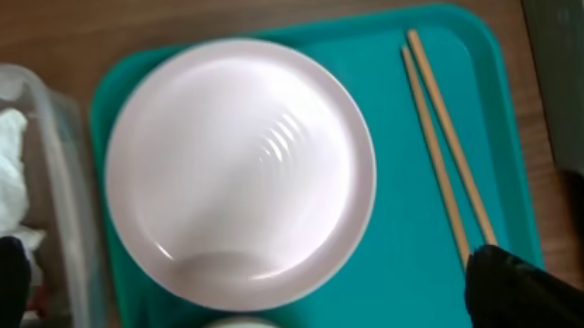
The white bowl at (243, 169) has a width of 18.8 centimeters.
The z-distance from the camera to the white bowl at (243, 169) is 33.7 centimeters.
